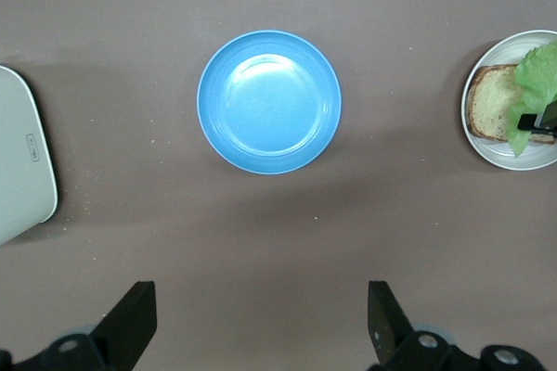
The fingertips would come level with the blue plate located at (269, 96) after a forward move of 36.0 centimetres.
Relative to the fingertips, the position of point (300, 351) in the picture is lower.
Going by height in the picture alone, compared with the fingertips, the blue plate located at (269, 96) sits higher.
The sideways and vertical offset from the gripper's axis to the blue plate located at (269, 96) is 1.4 centimetres left and 11.0 centimetres up.
